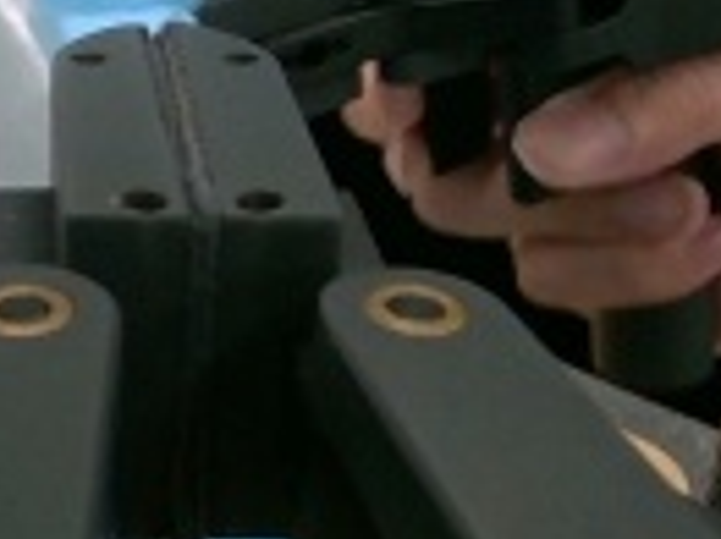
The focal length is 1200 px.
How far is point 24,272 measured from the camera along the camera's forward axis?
8.0 centimetres

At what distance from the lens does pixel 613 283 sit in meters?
0.249

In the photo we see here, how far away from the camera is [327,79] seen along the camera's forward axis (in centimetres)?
19.0

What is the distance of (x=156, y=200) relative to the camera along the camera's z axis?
89mm

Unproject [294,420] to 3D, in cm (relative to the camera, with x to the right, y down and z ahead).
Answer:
(-0.5, 1.1, 9.3)

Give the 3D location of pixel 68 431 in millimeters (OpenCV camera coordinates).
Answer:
(-16, 9, 65)

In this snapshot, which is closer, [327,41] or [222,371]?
[222,371]

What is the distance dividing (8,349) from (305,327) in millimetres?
26

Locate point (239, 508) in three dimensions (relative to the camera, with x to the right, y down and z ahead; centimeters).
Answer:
(-1.0, 1.9, 9.6)

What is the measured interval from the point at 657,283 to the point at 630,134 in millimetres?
47

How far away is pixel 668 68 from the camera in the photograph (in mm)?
212

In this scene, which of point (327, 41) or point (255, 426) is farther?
point (327, 41)

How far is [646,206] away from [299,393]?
16.0 centimetres

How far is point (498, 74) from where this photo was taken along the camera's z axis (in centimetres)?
20.9

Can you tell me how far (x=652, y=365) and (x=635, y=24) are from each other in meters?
0.087

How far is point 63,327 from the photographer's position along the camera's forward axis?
7.5 cm

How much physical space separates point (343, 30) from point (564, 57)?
0.035 meters

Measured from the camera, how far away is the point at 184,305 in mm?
88

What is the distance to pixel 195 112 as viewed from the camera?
0.339 ft

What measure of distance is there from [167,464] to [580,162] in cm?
13.0
